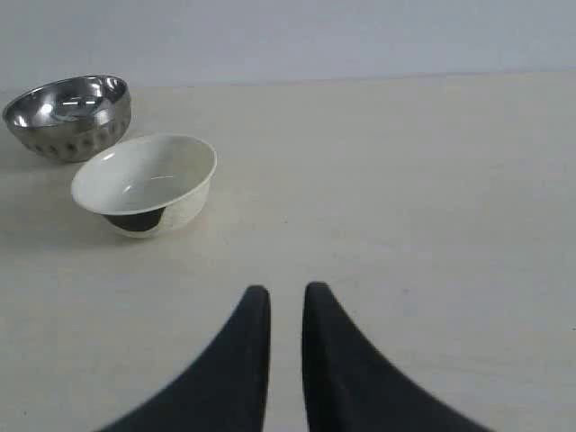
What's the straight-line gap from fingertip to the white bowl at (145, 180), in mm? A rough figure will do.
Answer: 384 mm from the fingertips.
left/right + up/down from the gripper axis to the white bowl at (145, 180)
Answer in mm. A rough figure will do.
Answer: Shift 145 mm to the left and 75 mm down.
